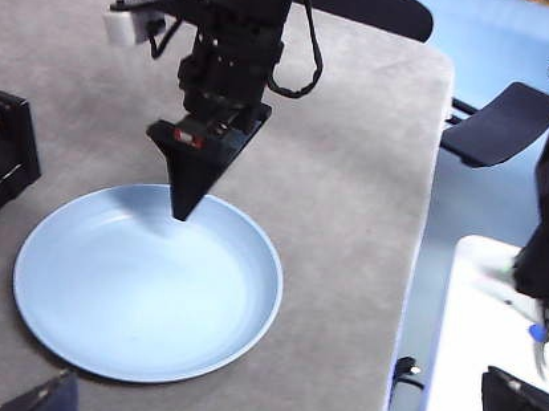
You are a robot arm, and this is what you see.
How much further along its pointing direction must the tool tip go to reach the level of the plate near (139, 294)?
A) 24.5 inches
B) 6.6 inches
C) 47.2 inches
D) 12.7 inches
D)
Do we move right or left to line up with the plate near (139, 294)?
A) right
B) left
B)
